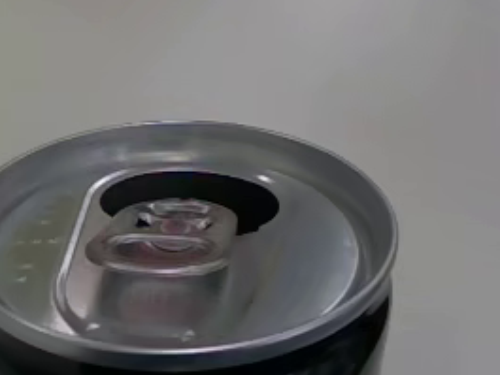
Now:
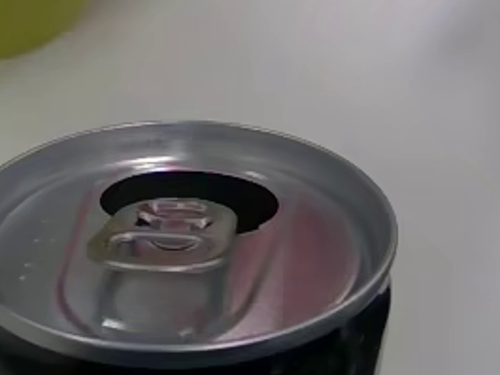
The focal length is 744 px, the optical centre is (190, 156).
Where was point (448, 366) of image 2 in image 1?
out of view
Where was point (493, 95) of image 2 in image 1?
out of view
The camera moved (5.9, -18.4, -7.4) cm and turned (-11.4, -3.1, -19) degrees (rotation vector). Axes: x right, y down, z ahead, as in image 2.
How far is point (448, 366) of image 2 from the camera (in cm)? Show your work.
Same point in image 1: out of view, so can't triangulate
Depth ≈ 43.0 cm
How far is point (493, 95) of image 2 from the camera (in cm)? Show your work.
Same point in image 1: out of view, so can't triangulate
Depth ≈ 53.7 cm
